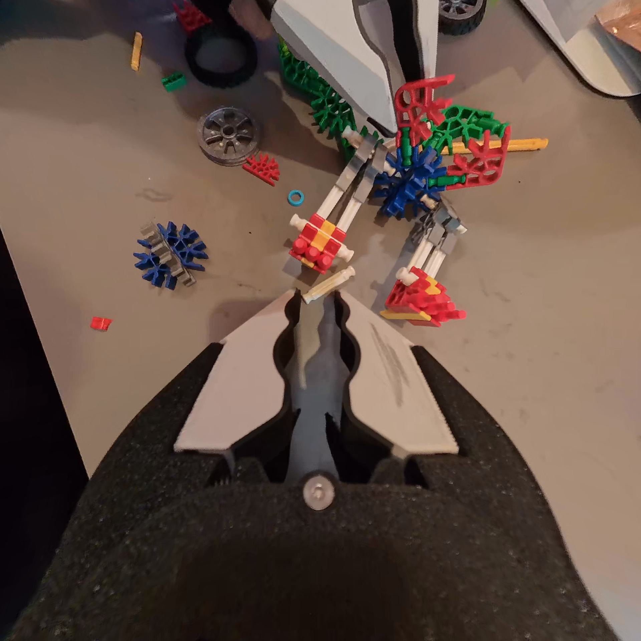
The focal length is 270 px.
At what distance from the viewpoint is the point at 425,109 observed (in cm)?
11.4

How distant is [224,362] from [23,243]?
16.5cm

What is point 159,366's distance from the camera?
0.481 feet

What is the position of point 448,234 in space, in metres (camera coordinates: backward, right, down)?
(-0.139, 0.066, -0.044)

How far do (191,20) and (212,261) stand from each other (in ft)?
0.536

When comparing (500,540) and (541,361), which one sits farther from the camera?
(541,361)

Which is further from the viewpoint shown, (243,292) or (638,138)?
(638,138)

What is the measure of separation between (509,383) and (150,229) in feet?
0.694

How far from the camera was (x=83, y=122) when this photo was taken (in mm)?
167

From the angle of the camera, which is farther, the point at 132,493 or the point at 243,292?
the point at 243,292

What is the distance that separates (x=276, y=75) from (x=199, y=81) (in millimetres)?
50

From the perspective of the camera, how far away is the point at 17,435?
153 mm

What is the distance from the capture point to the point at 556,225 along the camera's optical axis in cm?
16.6

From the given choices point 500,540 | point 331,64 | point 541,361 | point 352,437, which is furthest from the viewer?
point 541,361

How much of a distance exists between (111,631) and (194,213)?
17.0 centimetres

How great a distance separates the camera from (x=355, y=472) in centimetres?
14.1

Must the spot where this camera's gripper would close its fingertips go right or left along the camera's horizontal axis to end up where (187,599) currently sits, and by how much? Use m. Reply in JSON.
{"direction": "left", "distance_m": 0.020}

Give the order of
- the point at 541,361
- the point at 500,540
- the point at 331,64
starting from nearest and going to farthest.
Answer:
the point at 500,540
the point at 331,64
the point at 541,361

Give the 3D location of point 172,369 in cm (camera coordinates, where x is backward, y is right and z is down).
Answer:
(-14.7, -8.0, 2.7)

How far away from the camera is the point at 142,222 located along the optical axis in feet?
0.521

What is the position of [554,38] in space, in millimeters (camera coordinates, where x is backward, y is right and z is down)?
(-182, 159, -191)

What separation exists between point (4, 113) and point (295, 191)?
0.187 meters

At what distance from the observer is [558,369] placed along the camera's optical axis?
0.501 ft

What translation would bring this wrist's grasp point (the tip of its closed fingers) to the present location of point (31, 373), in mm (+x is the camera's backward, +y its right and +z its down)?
(-10, -175, 47)

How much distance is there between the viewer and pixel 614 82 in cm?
17.9

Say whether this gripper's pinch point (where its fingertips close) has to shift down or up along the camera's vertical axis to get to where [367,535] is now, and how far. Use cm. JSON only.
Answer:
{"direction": "down", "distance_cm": 5.1}

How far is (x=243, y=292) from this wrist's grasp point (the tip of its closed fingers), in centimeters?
4.5
